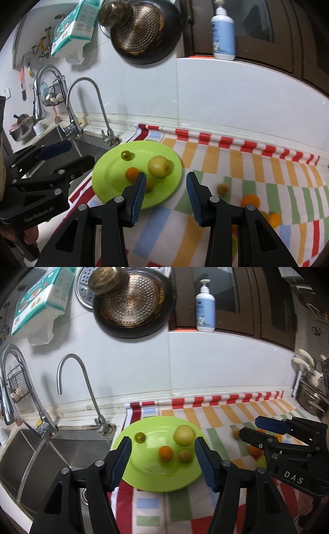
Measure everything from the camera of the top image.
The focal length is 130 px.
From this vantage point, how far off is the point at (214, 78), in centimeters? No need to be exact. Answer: approx. 28 centimeters
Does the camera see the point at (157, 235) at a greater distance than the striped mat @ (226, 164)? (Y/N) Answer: N
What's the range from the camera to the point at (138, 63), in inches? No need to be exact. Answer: approx. 12 inches
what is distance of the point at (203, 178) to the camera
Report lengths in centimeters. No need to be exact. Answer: approx. 27 centimeters
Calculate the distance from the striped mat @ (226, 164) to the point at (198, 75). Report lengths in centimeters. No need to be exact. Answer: approx. 24 centimeters
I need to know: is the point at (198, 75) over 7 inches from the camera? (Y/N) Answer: Y
